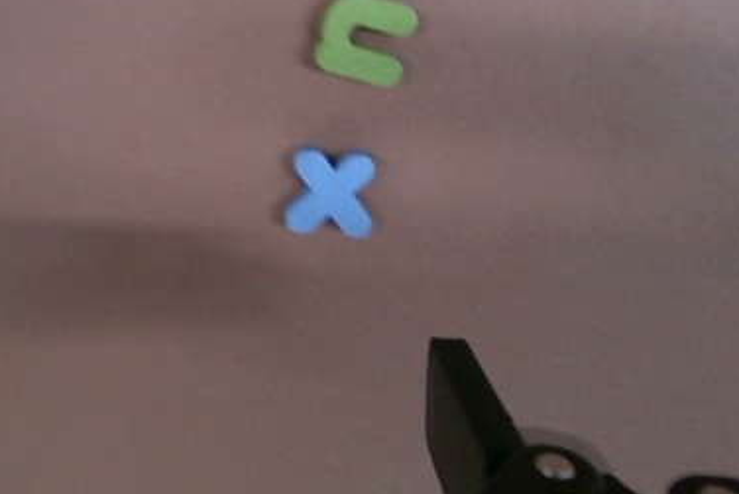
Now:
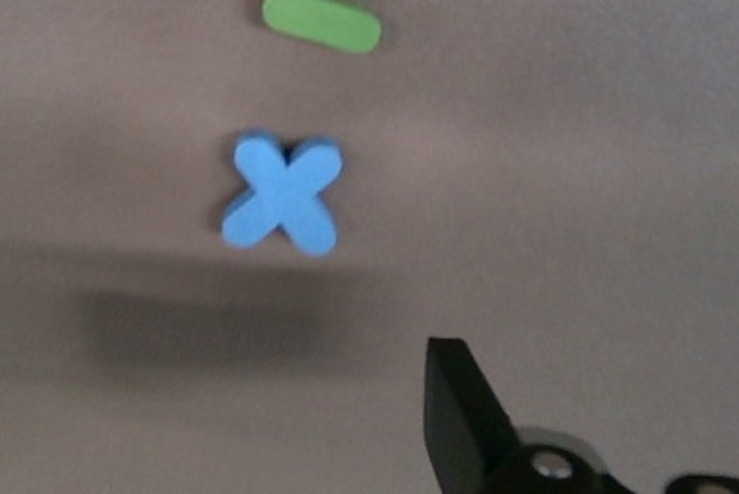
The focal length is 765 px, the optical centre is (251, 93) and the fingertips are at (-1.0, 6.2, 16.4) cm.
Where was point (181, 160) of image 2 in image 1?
[253, 168]
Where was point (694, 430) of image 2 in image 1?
[638, 370]
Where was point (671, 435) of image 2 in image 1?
[620, 375]
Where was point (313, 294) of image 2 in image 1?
[355, 267]
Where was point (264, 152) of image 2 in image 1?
[317, 161]
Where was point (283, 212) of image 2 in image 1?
[331, 205]
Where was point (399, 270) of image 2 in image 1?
[419, 249]
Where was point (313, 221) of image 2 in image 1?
[355, 212]
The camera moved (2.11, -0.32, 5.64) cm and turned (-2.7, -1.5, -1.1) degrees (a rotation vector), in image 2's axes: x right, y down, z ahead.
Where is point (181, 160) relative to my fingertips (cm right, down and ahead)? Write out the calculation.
In image 1: (253, 168)
Lens distortion: small
Without the rotation = (253, 168) rotated by (2.7, 1.5, 1.1) degrees = (272, 132)
Parallax in x = 272 − 181 = 91 px
Pixels from centre = 272 − 251 = 21 px
Depth = (focal length × move right − pixels from centre × move ahead) / parallax = (765 × 2.11 − 21 × 5.64) / 91 = (1614.15 − 118.44) / 91 = 1495.71 / 91 = 16.4 cm
Right of the camera = (x − centre x) × depth / focal length = (181 − 251) × 16.4 / 765 = -1.5 cm
Down from the camera = (y − centre y) × depth / focal length = (160 − 93) × 16.4 / 765 = 1.4 cm
From the fingertips = (right, down, depth) − fingertips = (-1.5, 1.4, 16.4) − (-1.0, 6.2, 16.4) = (-0.5, -4.8, 0.0) cm
Between the fingers? no
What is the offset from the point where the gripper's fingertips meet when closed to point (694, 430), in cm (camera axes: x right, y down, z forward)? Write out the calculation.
In image 1: (638, 370)
Lens distortion: small
Without the rotation = (638, 370) rotated by (2.7, 1.5, 1.1) degrees = (652, 341)
Parallax in y = 341 − 430 = -89 px
Pixels from centre = 341 − 93 = 248 px
Depth = (focal length × move down − pixels from centre × move ahead) / parallax = (765 × (-0.32) − 248 × 5.64) / (-89) = (-244.8 − 1398.72) / (-89) = -1643.52 / (-89) = 18.5 cm
Right of the camera ≈ 10.9 cm
Down from the camera ≈ 8.2 cm
From the fingertips = (right, down, depth) − fingertips = (10.9, 8.2, 18.5) − (-1.0, 6.2, 16.4) = (11.9, 2.0, 2.1) cm
Between the fingers? no
